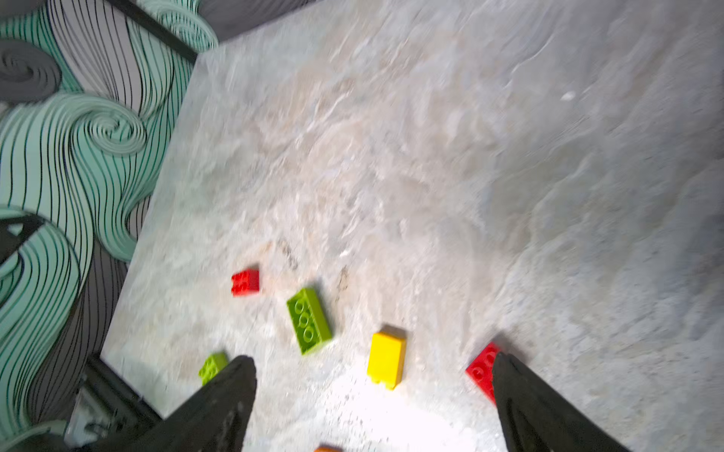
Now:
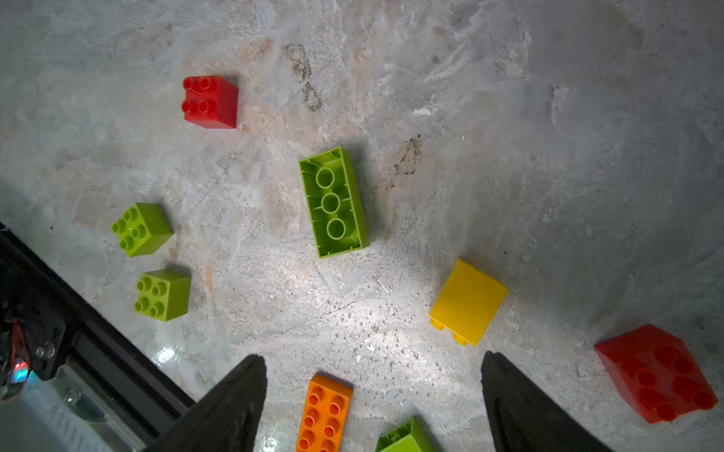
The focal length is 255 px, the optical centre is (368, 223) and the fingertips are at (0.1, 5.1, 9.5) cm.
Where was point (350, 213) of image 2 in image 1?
[313, 323]
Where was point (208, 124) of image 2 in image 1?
[246, 294]
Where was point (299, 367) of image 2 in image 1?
[309, 445]
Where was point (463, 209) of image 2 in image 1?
[375, 300]
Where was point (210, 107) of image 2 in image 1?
[244, 286]
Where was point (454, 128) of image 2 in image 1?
[360, 256]
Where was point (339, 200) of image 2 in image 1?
[307, 317]
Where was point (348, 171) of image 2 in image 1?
[311, 298]
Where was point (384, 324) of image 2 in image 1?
[351, 392]
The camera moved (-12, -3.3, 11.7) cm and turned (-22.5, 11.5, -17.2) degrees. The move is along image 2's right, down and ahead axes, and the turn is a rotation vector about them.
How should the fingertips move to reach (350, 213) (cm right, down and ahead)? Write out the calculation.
In image 1: (313, 323)
Lens distortion: small
Without the rotation = (313, 323) rotated by (22.5, -11.5, 17.2) degrees = (248, 194)
Disparity in x = 248 - 350 = -102 px
Pixels from centre = 248 - 368 = -120 px
Depth = (focal length * move right - pixels from centre * move ahead) / disparity = (255 * (-12) - (-120) * 11.7) / (-102) = (-3060 - (-1404)) / (-102) = -1656 / (-102) = 16.2 cm
Right of the camera = (x - centre x) * depth / focal length = (350 - 368) * 16.2 / 255 = -1.1 cm
Down from the camera = (y - centre y) * depth / focal length = (213 - 223) * 16.2 / 255 = -0.6 cm
Offset = (right, down, depth) - fingertips = (-1.1, -0.6, 16.2) - (0.1, 5.1, 9.5) = (-1.2, -5.7, 6.7) cm
Between the fingers? no
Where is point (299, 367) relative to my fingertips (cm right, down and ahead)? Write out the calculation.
In image 1: (309, 445)
Lens distortion: small, but non-square pixels can throw off triangulation
Depth: about 19.8 cm
Right of the camera: about -5.4 cm
Down from the camera: about 10.5 cm
Offset = (right, down, depth) - fingertips = (-5.4, 10.5, 19.8) - (0.1, 5.1, 9.5) = (-5.5, 5.4, 10.3) cm
Between the fingers? no
